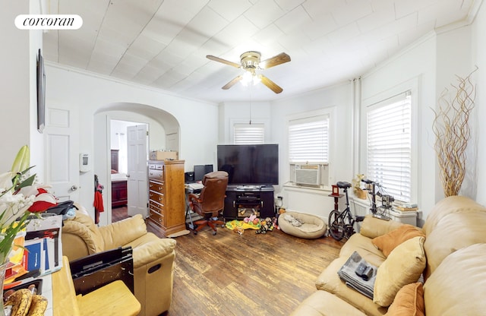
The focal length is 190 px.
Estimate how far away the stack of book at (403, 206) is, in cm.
216.8
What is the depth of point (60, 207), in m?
1.451
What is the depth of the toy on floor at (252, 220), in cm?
364.1
